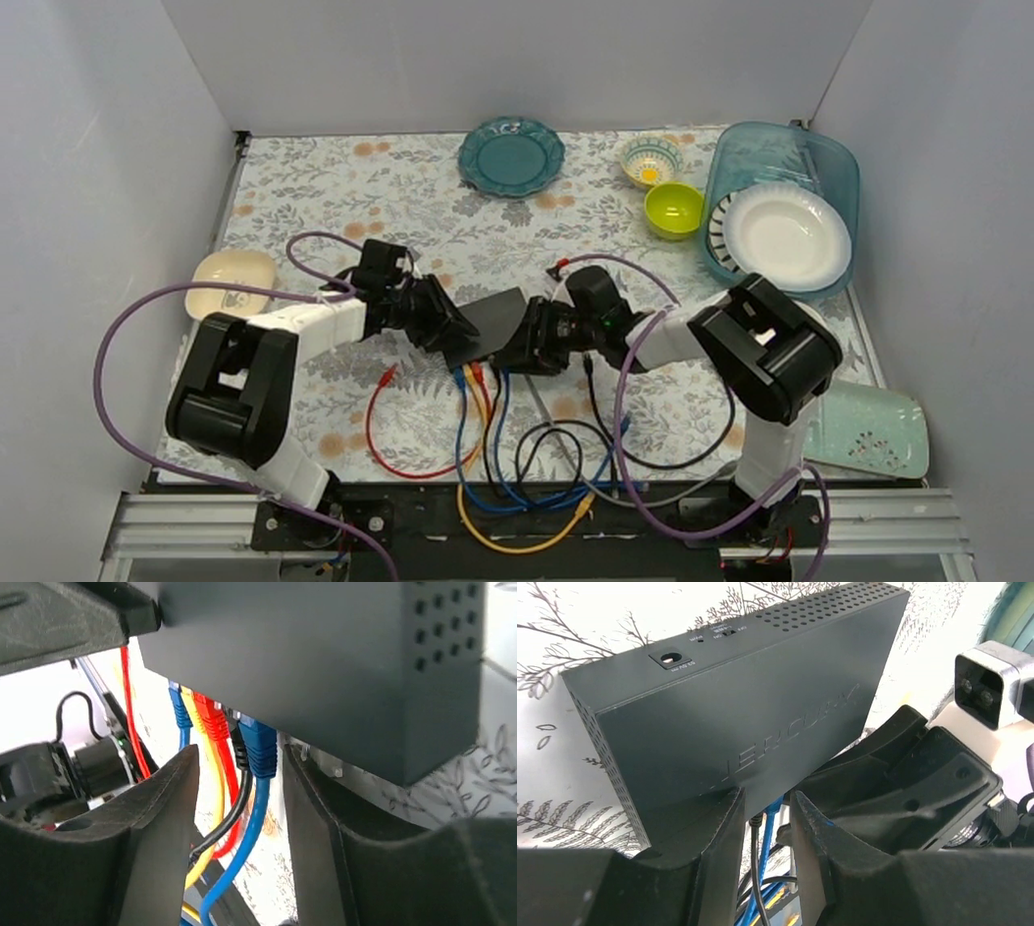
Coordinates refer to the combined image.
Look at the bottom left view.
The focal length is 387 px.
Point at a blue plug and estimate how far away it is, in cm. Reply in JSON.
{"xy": [260, 748], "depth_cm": 14.4}
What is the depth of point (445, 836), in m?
0.035
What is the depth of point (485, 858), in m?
0.032
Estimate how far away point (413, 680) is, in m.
0.068
